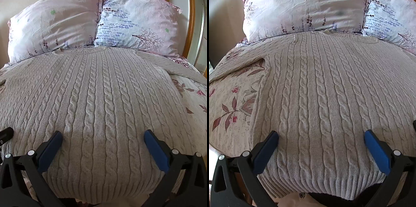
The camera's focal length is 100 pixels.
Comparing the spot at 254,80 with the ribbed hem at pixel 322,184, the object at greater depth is the spot at 254,80.
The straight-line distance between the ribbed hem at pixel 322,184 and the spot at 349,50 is 10.3 inches.
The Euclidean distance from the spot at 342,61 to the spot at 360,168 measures 7.2 inches.
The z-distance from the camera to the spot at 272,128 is 4.6 inches.
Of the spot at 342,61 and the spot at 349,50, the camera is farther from the spot at 349,50.
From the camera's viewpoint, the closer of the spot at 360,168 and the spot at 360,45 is the spot at 360,168.
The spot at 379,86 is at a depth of 5.6 inches.
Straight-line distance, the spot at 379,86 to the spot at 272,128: 6.8 inches.
